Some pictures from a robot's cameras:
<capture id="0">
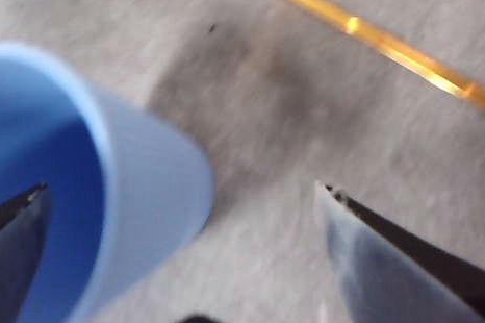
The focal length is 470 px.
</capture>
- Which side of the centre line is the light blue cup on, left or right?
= left
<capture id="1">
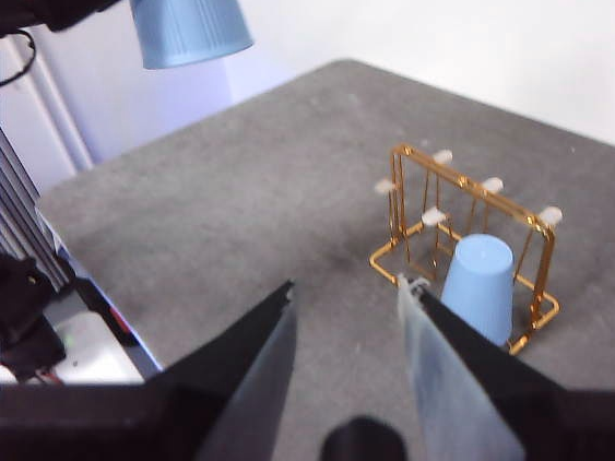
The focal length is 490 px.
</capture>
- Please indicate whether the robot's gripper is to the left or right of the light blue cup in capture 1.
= left
